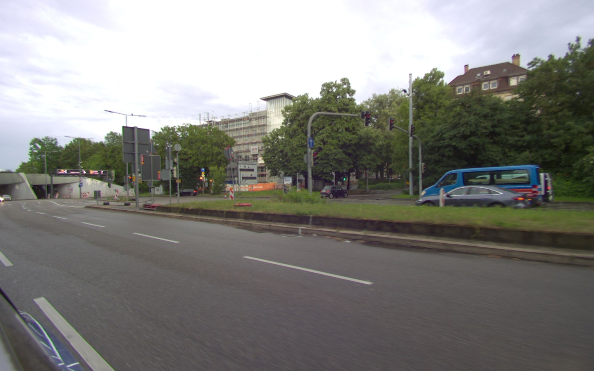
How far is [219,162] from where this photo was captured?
61.3 meters

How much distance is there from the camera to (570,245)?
6.29m

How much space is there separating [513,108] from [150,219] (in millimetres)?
31006

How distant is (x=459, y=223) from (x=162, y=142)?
64098mm

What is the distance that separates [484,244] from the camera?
23.7 ft

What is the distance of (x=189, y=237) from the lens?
10535mm

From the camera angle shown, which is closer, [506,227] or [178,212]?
[506,227]

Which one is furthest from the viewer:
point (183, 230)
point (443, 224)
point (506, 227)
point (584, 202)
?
point (584, 202)

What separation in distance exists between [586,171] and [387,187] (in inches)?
1658

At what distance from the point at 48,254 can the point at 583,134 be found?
31.5 metres

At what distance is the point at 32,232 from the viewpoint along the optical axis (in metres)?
12.8

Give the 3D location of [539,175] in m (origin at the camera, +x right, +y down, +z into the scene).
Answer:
(12.04, -0.41, 15.05)

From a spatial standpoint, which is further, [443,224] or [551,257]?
[443,224]

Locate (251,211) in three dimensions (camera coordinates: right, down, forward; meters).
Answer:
(-1.80, 1.17, 13.47)

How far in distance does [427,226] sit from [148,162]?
1760 centimetres

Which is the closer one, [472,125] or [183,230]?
[183,230]

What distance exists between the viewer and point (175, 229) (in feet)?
41.9

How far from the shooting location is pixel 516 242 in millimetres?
6890

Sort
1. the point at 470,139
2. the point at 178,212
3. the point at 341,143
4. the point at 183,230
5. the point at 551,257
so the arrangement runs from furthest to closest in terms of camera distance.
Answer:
the point at 341,143 > the point at 470,139 > the point at 178,212 > the point at 183,230 > the point at 551,257

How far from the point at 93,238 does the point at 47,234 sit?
3098 millimetres

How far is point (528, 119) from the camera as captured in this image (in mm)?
26897

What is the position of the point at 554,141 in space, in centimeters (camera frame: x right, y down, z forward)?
(1967, -313, 2312)

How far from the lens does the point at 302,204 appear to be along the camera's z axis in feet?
53.9
